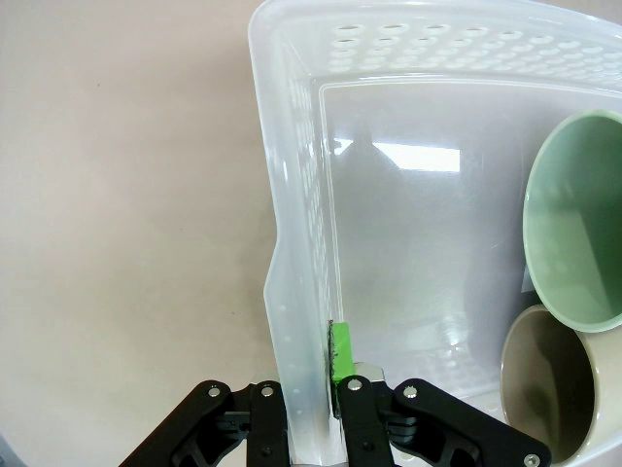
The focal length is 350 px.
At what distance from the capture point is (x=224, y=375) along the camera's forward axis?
0.662 ft

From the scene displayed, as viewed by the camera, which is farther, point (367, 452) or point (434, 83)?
point (434, 83)

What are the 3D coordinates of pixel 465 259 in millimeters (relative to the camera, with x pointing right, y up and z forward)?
(80, -11, 170)

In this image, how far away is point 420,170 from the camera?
158 mm

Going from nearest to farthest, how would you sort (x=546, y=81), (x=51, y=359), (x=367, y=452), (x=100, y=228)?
(x=367, y=452) → (x=546, y=81) → (x=100, y=228) → (x=51, y=359)

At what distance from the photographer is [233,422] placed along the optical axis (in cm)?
9.3

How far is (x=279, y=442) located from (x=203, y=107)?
14.1cm

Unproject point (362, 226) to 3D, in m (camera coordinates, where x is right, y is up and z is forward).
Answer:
(0.025, 0.006, 0.168)

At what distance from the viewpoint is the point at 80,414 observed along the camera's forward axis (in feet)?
0.770

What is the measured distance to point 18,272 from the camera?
193 mm

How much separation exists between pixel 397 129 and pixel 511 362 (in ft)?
0.470

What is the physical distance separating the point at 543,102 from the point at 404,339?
0.146 metres

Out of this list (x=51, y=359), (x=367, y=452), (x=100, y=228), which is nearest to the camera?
(x=367, y=452)

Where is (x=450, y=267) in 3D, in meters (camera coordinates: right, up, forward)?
(0.072, -0.015, 0.172)

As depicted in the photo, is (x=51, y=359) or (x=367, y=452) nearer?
(x=367, y=452)

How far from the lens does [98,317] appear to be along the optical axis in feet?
0.645

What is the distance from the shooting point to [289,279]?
0.098 m

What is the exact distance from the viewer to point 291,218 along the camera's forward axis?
0.316 feet

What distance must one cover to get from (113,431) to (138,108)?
0.843 feet

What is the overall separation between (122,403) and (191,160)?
0.633 ft

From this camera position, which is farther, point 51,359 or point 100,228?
point 51,359

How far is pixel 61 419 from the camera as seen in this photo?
24.2cm

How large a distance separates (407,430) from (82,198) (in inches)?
7.65
